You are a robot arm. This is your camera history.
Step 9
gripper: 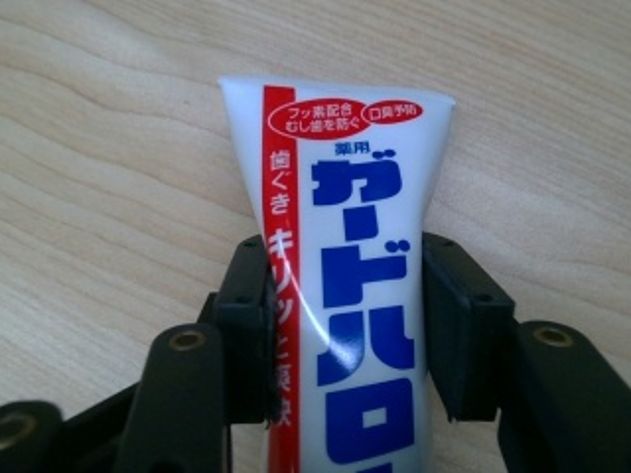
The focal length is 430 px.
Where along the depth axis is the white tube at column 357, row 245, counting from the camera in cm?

The white tube at column 357, row 245 lies at roughly 8.5 centimeters from the camera.

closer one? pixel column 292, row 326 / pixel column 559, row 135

Of pixel column 292, row 326 and pixel column 559, row 135, the lower depth value goes to pixel column 292, row 326.

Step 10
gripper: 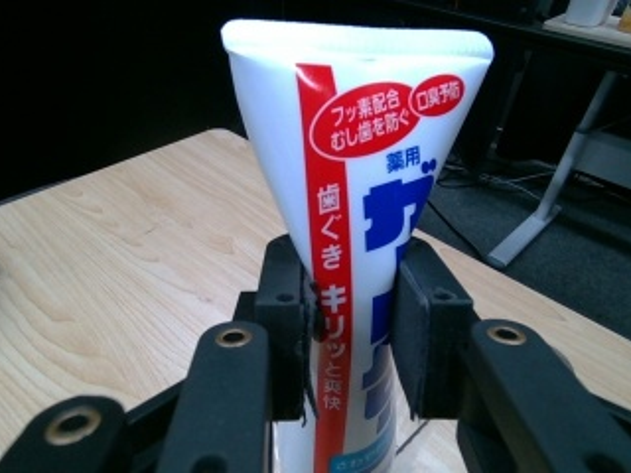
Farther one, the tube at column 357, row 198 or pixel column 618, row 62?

Of the tube at column 357, row 198 and pixel column 618, row 62, the one farther from the camera is pixel column 618, row 62.

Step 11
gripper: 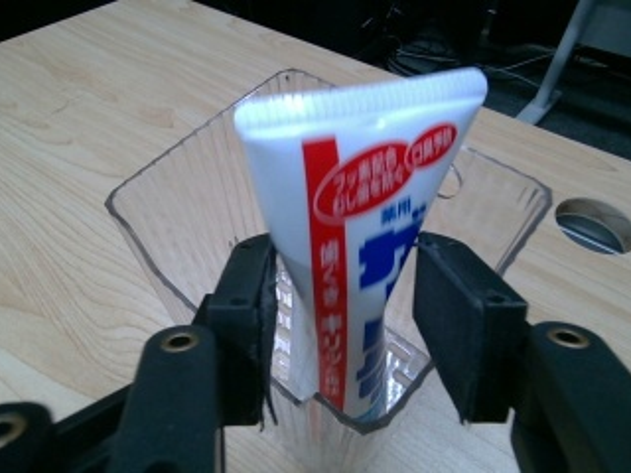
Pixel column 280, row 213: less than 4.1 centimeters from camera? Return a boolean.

False

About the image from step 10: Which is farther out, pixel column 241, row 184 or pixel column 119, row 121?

Of the pair pixel column 241, row 184 and pixel column 119, row 121, the one farther out is pixel column 119, row 121.

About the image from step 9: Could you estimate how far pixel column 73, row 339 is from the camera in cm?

Seen from the camera, pixel column 73, row 339 lies at a depth of 11.6 centimeters.

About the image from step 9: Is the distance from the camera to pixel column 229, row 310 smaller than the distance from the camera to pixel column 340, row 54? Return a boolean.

True

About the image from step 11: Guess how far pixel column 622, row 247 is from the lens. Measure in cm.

The depth at pixel column 622, row 247 is 27.9 centimeters.

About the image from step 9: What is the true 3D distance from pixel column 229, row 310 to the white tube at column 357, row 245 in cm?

Measured in 3D, the distance from pixel column 229, row 310 to the white tube at column 357, row 245 is 2.9 centimeters.

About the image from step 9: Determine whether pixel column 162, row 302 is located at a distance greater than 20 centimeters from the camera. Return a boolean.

False

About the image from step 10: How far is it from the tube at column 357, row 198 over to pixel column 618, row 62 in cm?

In the real scene, the tube at column 357, row 198 and pixel column 618, row 62 are separated by 114.6 centimeters, point to point.

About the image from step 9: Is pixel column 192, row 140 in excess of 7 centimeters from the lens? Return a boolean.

True

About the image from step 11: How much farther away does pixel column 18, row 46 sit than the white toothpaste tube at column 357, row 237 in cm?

How much farther pixel column 18, row 46 is than the white toothpaste tube at column 357, row 237 from the camera: 33.8 centimeters.

